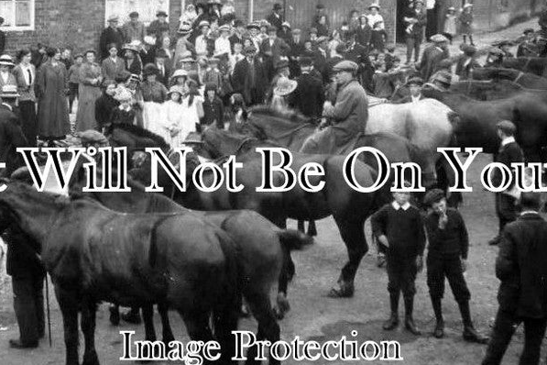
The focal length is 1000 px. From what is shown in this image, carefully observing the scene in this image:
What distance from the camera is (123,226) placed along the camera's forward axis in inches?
287

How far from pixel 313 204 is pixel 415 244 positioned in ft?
4.98

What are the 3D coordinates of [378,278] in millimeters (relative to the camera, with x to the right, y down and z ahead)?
(1045, 950, 9975)

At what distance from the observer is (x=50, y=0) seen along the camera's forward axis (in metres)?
18.5

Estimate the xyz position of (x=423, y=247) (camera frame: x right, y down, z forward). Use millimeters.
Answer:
(1280, 550, 8563)

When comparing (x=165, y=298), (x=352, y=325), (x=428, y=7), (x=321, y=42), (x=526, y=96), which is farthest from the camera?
(x=428, y=7)

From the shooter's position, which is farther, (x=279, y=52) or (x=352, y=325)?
(x=279, y=52)

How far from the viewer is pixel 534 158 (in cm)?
1243

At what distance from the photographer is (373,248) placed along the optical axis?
10908mm

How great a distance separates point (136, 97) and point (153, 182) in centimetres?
537

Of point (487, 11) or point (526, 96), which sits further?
point (487, 11)

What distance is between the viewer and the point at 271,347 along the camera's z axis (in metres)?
7.43

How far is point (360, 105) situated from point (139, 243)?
176 inches

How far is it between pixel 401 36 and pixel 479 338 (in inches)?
683

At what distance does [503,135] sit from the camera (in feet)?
33.3

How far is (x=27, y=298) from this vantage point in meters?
8.06

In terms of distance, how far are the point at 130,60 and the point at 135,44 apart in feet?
1.05

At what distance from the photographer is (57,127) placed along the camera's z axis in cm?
1442

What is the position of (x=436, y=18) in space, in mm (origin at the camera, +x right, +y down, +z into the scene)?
(4096, -4113, 25103)

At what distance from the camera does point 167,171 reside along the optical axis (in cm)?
909

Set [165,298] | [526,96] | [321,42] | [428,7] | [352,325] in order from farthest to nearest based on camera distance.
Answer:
[428,7] > [321,42] > [526,96] > [352,325] > [165,298]

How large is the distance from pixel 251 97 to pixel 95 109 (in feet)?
10.5

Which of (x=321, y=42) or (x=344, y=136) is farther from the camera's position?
(x=321, y=42)
